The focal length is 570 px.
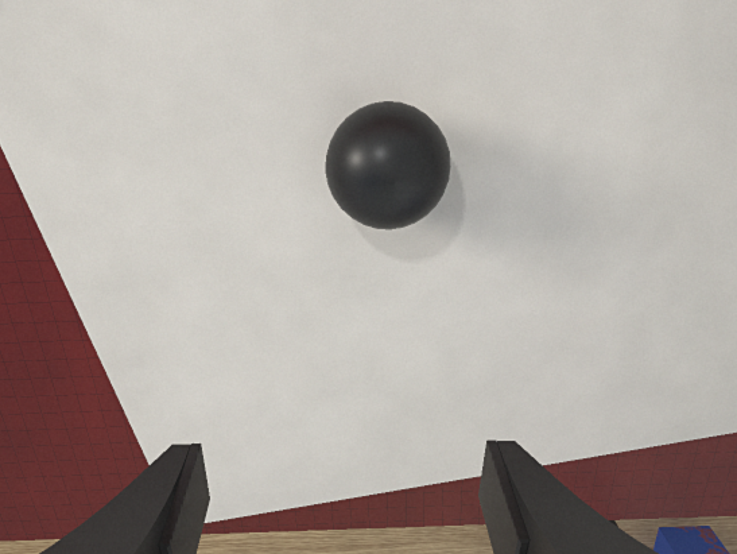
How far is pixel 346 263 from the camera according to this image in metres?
0.308

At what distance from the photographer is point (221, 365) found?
331mm

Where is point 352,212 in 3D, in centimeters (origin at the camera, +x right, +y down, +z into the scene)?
(-0.7, -2.8, 25.1)

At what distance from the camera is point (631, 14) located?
0.266m

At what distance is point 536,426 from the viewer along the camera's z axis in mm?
354

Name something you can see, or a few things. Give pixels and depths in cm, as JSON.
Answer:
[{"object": "ball", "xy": [387, 165], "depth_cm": 23.2}]

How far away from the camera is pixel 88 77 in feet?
0.880

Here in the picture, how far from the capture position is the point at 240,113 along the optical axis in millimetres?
277

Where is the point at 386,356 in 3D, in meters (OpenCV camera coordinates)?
(0.010, 0.047, 0.332)

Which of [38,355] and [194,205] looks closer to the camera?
[194,205]

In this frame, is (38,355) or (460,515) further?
(460,515)

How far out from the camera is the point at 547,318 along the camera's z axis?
0.325 meters

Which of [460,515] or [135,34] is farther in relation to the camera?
[460,515]

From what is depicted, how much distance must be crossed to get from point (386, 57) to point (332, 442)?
22.6 centimetres

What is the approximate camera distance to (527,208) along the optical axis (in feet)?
0.983

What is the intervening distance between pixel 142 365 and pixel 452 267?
18.9cm

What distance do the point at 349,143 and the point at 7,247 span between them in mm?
200

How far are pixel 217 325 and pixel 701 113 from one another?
273mm
